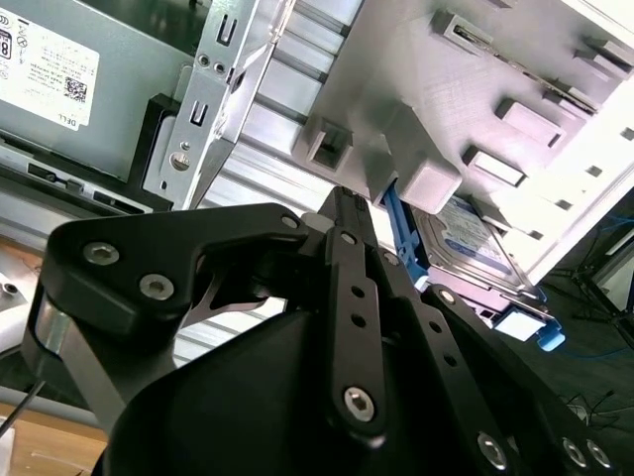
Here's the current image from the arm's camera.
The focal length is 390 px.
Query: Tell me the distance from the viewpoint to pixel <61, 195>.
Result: roughly 206 millimeters
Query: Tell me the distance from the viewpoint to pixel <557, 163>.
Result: roughly 363 millimeters
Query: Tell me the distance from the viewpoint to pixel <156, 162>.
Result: roughly 192 millimeters
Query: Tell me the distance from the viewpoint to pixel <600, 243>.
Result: roughly 1301 millimeters
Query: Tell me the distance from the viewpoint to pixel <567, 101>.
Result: roughly 304 millimeters
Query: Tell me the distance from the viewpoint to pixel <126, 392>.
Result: roughly 66 millimeters
